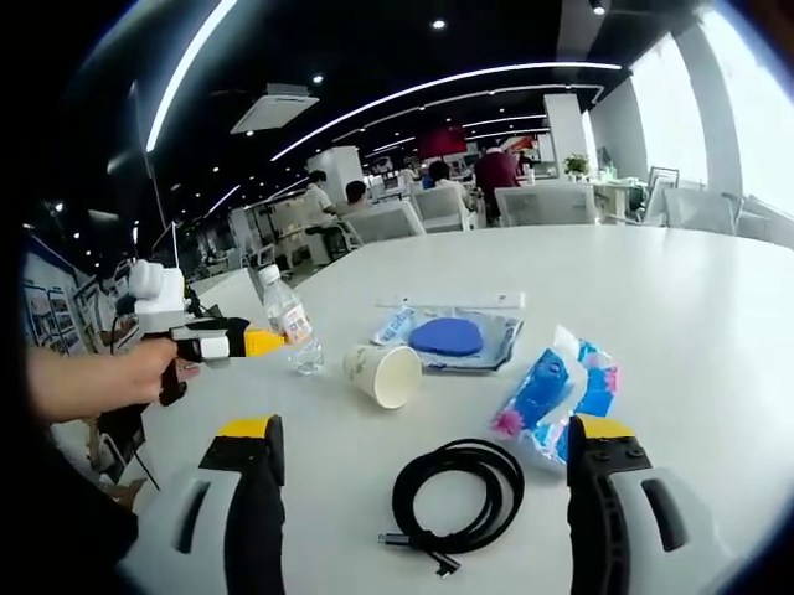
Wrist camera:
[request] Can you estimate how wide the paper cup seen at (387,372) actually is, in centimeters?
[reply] 8.9 cm
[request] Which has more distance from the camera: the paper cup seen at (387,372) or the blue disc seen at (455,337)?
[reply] the blue disc
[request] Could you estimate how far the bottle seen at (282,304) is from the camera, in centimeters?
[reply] 34.3 cm
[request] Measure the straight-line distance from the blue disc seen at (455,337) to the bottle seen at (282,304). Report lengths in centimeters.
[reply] 25.7 cm
